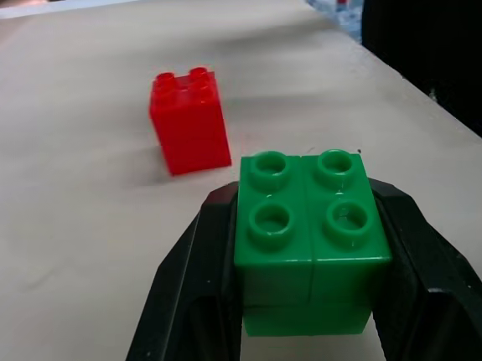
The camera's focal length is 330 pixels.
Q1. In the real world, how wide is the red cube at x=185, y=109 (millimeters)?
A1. 29

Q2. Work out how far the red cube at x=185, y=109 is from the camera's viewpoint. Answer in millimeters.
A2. 140

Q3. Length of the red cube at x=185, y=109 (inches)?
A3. 1.7

